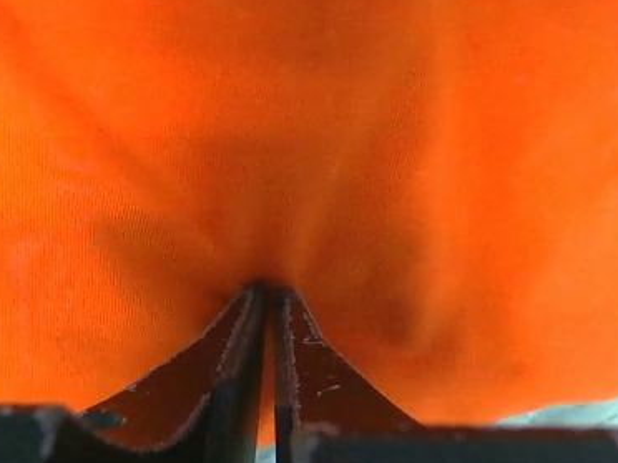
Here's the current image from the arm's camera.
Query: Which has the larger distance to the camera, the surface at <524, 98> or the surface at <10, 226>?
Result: The surface at <524, 98>
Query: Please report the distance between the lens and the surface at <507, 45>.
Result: 13.6 cm
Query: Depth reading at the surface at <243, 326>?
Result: 11.6 cm
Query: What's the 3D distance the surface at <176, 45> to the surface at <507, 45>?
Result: 6.8 cm
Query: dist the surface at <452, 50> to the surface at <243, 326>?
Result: 6.9 cm
